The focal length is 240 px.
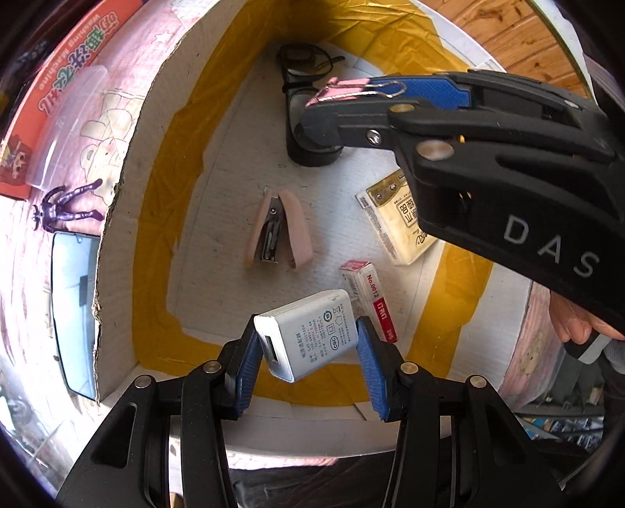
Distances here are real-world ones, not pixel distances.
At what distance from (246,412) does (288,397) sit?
30mm

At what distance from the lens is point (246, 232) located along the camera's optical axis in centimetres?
18.4

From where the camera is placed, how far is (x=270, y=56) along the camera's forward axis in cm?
17.2

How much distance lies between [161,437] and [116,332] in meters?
0.052

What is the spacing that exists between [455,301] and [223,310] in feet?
0.626

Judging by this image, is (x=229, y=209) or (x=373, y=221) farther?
(x=373, y=221)

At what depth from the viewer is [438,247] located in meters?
0.212

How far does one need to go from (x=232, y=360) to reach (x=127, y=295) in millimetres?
60

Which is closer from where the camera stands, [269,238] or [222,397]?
[222,397]

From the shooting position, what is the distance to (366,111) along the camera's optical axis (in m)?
0.066

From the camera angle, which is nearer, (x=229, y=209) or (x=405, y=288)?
(x=229, y=209)

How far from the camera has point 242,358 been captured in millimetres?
83

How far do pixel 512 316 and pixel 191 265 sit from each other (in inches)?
9.39

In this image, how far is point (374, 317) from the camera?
17.3 centimetres

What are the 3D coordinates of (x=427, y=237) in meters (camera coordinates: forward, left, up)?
(0.195, -0.105, 0.019)

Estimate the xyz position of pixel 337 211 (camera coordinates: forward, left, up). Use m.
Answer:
(0.201, -0.024, 0.040)

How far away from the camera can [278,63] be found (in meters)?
0.179

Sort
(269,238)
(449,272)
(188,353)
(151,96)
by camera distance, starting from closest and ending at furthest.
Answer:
1. (151,96)
2. (188,353)
3. (269,238)
4. (449,272)

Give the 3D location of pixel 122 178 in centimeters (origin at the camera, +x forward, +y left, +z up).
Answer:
(6.3, 6.5, 2.8)

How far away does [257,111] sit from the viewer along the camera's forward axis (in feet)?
0.588

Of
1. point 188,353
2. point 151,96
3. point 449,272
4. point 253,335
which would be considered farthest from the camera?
point 449,272

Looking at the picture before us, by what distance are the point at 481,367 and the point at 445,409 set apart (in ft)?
0.338

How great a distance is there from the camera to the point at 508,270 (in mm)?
128
